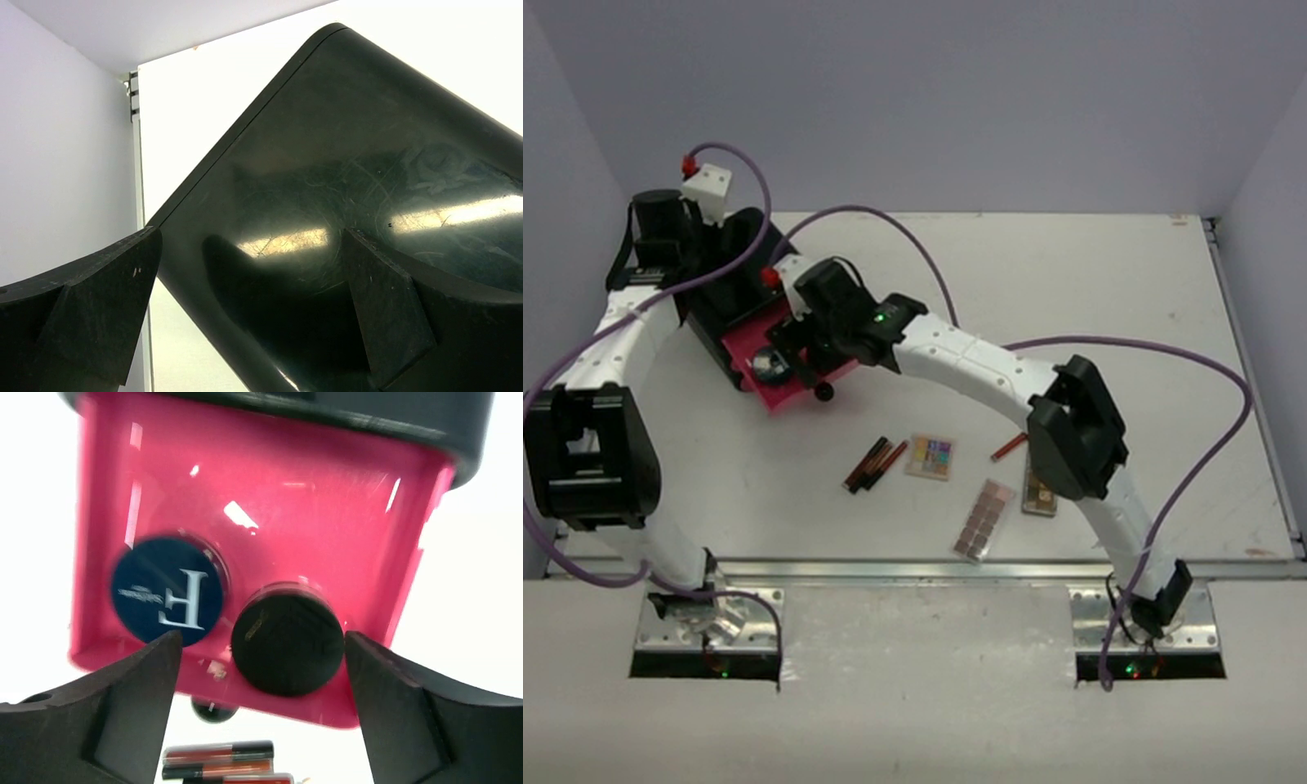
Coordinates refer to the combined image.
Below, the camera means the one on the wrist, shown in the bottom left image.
[request] Robot, how far forward along the gripper's pointing direction is the black round compact located at 286,641 from your fingertips in millimeters? Leave out the unit.
[reply] 11
[request] How far forward, along the gripper's axis, is the blue round compact located at 167,592 from the tips of the jaws in millimeters? Leave out the unit.
[reply] 29
[request] What is the fingertip distance to the sticks located at 217,760 in millimeters? Leave out the unit.
[reply] 206
[request] Camera view: the black round compact located at 286,641 left or right of the gripper?
[reply] right
